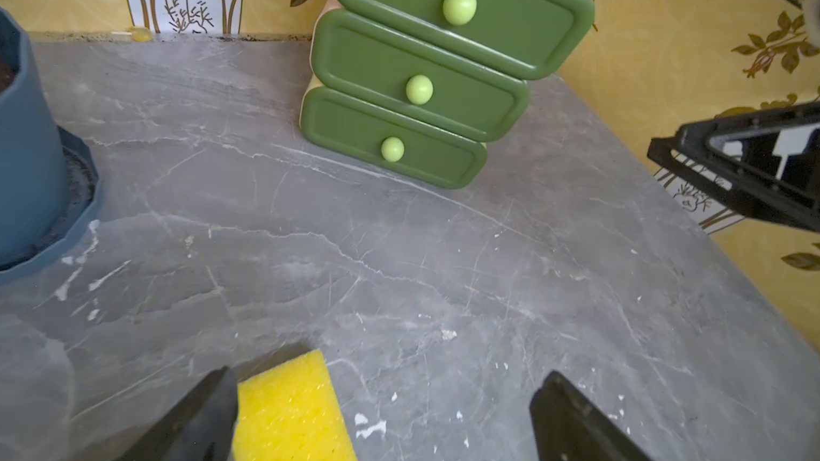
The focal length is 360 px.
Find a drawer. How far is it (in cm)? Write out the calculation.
Position in the image: (345, 123)
Edges: (302, 109), (478, 170)
Span in the image = √((478 − 302)² + (170 − 109)²) = 186 px
True span ≈ 19.5 cm
Depth = focal length × true span / span in the image = 360 × 19.5 / 186 = 37.7 cm
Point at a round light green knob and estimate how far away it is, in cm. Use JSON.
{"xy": [459, 0], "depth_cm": 25.1}
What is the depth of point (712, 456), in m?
0.335
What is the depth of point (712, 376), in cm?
38.9
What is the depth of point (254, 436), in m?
0.224
